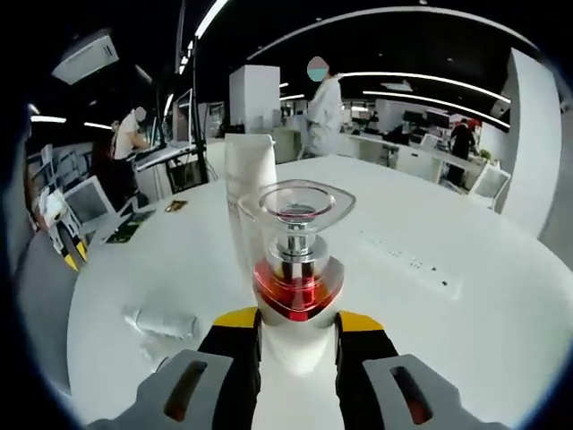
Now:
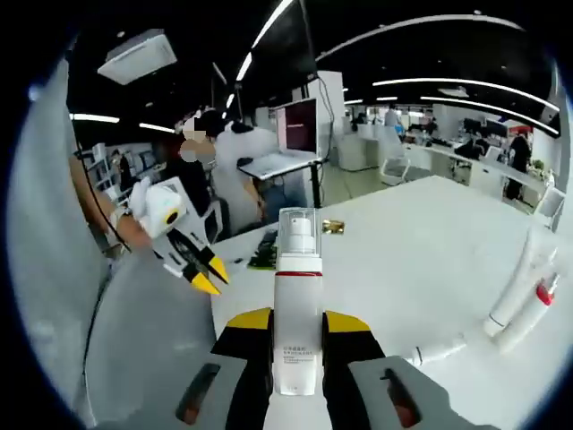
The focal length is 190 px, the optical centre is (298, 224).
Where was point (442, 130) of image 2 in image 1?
[382, 122]
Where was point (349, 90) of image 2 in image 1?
[289, 84]
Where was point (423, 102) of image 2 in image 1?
[366, 97]
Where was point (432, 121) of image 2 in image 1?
[374, 115]
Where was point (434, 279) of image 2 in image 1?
[230, 250]
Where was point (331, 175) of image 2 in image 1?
hidden
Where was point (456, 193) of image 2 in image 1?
[347, 168]
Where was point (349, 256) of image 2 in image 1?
[168, 229]
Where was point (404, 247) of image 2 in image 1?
[222, 219]
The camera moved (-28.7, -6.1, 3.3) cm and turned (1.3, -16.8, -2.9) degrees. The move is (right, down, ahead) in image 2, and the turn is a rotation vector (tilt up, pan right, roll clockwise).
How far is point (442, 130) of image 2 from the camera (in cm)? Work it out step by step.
Same point in image 1: (382, 122)
Lens distortion: too large to triangulate
Estimated depth ≈ 344.8 cm
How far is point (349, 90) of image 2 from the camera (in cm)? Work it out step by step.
Same point in image 1: (289, 84)
Lens distortion: too large to triangulate
Estimated depth ≈ 405.0 cm
